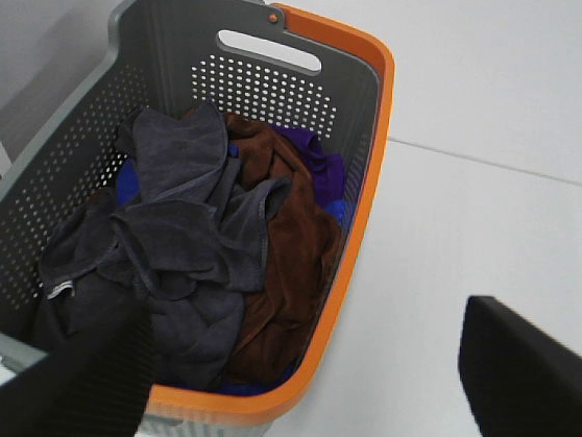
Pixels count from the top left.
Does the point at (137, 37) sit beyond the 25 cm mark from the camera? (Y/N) Y
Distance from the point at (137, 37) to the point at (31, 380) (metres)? 0.479 m
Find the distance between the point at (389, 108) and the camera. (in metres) 0.437 m
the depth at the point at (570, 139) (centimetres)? 72.5 cm
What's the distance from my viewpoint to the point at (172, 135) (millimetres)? 514 mm
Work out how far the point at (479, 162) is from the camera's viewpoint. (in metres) 0.682 m
